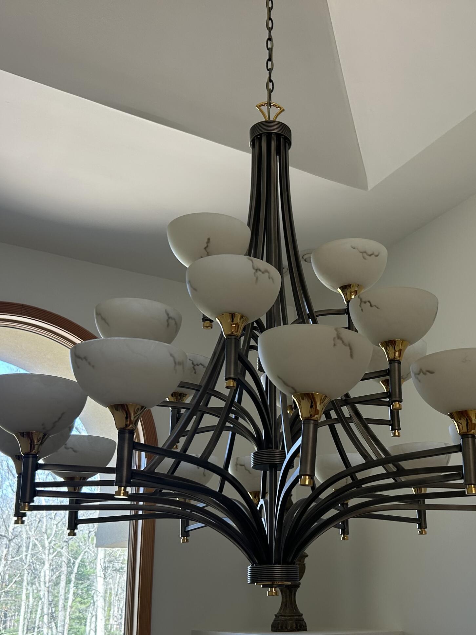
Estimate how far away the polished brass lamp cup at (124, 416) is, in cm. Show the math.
Edges: (107, 407), (146, 407)
Physical span ~ 7.0 cm
Span in pixels = 146 - 107 = 39 px
Focal length ~ 740 px
Distance = focal length * physical span / span in pixels = 740 * 7.0 / 39 = 132.8 cm
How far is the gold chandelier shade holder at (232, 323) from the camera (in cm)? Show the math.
Edges: (216, 320), (249, 320)
Physical span ~ 6.5 cm
Span in pixels = 249 - 216 = 33 px
Distance = focal length * physical span / span in pixels = 740 * 6.5 / 33 = 145.8 cm
